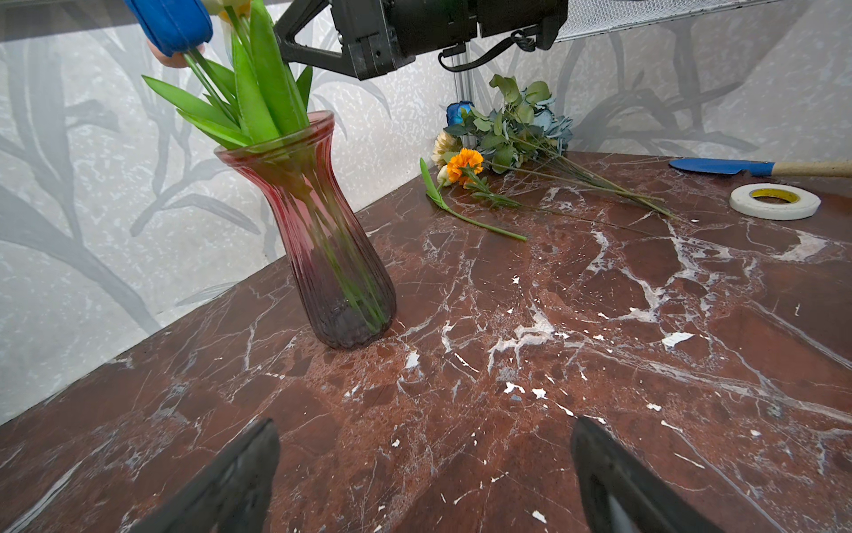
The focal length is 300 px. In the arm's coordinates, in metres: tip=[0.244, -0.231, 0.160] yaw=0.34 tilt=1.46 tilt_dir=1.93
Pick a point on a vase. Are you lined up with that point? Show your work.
Vase: pixel (347, 293)
Going straight down, the gripper lands: below the image
Error right in the image ≈ -0.094 m
Error up in the image ≈ 0.190 m
Image right, in the arm's axes = (cos(yaw), sin(yaw)) = (cos(0.34), sin(0.34)) = (0.943, 0.333)
Image up, in the arm's axes = (-sin(yaw), cos(yaw)) = (-0.333, 0.943)
Move = error right × image right + error up × image up = -0.094 × (0.943, 0.333) + 0.190 × (-0.333, 0.943) = (-0.152, 0.148) m
New position = tip + move = (0.244, -0.231) + (-0.152, 0.148) = (0.092, -0.083) m
Distance to move = √((-0.152)² + 0.148²) = 0.212 m
Lined up (within 0.02 m)? 0.212 ≥ 0.02, so no
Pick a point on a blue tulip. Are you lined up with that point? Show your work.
Blue tulip: pixel (175, 25)
Going straight down, the gripper lands: below the image
Error right in the image ≈ -0.103 m
Error up in the image ≈ 0.148 m
Image right, in the arm's axes = (cos(yaw), sin(yaw)) = (cos(0.34), sin(0.34)) = (0.943, 0.333)
Image up, in the arm's axes = (-sin(yaw), cos(yaw)) = (-0.333, 0.943)
Move = error right × image right + error up × image up = -0.103 × (0.943, 0.333) + 0.148 × (-0.333, 0.943) = (-0.146, 0.105) m
New position = tip + move = (0.244, -0.231) + (-0.146, 0.105) = (0.098, -0.126) m
Distance to move = √((-0.146)² + 0.105²) = 0.180 m
Lined up (within 0.02 m)? 0.180 ≥ 0.02, so no
